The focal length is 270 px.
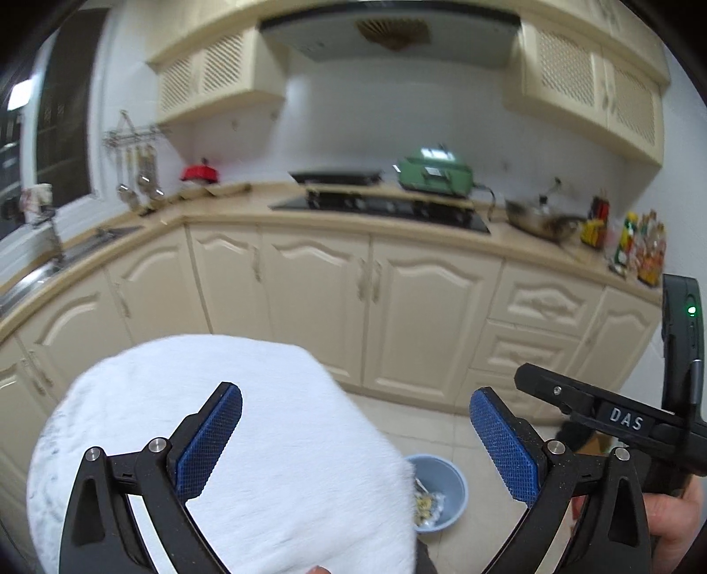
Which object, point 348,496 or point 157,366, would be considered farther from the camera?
point 157,366

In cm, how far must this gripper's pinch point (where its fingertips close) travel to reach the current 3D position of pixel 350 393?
119.1

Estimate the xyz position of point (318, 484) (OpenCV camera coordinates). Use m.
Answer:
(-0.039, 0.169, 0.243)

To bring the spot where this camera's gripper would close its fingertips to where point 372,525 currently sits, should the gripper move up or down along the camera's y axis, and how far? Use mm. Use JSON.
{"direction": "down", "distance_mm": 159}

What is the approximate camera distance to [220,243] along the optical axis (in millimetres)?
1028

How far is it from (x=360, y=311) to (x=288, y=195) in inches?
26.34

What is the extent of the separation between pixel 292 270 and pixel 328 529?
0.907 m

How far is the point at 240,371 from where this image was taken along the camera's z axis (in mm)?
378

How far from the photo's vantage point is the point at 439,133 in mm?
1098

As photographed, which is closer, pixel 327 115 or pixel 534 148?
pixel 534 148

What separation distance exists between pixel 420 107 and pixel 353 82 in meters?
0.360

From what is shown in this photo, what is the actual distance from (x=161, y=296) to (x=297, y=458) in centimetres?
104.7

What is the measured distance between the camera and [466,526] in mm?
721

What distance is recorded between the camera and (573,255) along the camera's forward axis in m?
0.770

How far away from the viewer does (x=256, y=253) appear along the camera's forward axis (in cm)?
100.7

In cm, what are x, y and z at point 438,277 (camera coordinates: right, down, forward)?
(25.6, -12.1, 87.2)

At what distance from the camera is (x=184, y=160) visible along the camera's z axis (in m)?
1.370

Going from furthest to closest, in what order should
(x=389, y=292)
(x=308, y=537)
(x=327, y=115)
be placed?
(x=327, y=115)
(x=389, y=292)
(x=308, y=537)

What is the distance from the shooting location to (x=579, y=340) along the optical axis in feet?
2.717

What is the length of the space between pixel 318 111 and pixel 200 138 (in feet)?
2.748

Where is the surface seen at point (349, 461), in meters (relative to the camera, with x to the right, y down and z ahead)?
(-0.009, 0.153, 0.266)

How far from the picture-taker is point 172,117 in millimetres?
1023

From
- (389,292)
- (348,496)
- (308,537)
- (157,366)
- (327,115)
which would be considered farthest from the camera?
(327,115)

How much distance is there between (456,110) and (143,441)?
1547 millimetres

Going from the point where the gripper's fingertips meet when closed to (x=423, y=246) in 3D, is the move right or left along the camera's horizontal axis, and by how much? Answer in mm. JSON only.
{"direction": "right", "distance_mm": 199}

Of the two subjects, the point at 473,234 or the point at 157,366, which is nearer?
the point at 157,366

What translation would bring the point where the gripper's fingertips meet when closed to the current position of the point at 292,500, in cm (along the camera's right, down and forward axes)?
(-6.4, 14.5, 9.4)
